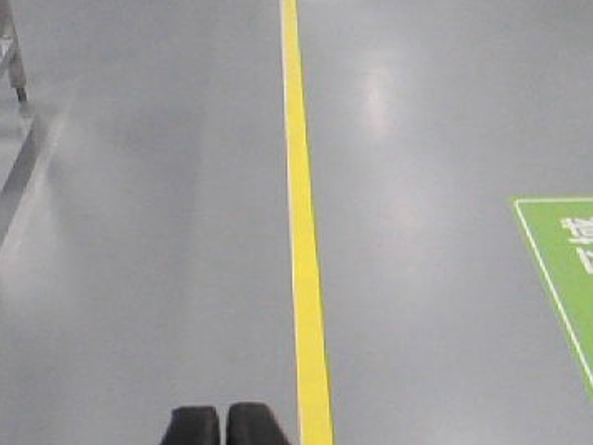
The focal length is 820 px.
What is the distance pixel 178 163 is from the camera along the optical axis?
2.125 meters

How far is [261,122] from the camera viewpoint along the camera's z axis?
231.0 cm

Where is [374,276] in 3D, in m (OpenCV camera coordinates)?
(0.164, 0.115, 1.748)

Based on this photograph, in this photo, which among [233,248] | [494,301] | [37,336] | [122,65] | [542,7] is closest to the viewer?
[37,336]

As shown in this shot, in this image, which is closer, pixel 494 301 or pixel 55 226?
pixel 494 301

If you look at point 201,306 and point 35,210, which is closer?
point 201,306

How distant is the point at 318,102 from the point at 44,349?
1184mm

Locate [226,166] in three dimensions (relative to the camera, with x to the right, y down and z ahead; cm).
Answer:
(-18.0, -14.3, 211.1)

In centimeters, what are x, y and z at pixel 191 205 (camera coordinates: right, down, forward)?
(-25.2, -4.2, 196.8)

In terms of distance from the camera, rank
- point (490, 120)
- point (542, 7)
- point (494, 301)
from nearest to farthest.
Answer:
point (494, 301)
point (490, 120)
point (542, 7)

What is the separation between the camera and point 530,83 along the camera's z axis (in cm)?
250.3

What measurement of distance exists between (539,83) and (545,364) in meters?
1.188

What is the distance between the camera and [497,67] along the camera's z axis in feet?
8.526

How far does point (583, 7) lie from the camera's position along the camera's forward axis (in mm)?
2984

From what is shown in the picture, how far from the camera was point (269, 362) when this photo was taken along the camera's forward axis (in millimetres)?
1531

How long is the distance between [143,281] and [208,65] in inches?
42.84

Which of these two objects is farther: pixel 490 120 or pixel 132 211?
pixel 490 120

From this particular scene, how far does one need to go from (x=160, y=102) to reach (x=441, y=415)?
1362 millimetres

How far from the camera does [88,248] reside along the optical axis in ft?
5.976

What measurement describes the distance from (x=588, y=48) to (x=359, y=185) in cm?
109.3

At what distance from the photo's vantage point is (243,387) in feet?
4.847

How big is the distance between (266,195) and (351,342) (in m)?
0.548

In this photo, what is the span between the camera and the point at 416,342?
158.6 cm
